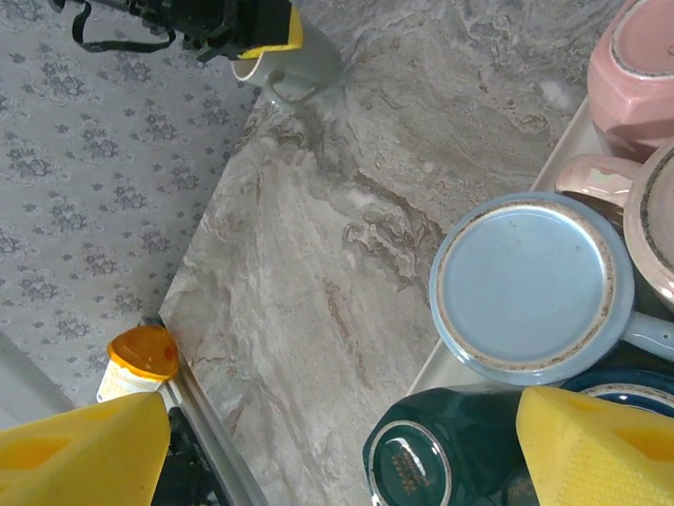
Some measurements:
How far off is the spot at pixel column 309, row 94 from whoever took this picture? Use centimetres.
About 52 cm.
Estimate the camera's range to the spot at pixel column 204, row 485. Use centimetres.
About 47 cm.
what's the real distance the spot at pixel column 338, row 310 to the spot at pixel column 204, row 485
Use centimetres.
About 27 cm.
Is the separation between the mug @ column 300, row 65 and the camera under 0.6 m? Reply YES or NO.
YES.
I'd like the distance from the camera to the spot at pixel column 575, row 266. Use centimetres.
About 20 cm.
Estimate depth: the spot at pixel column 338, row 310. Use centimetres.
About 41 cm.
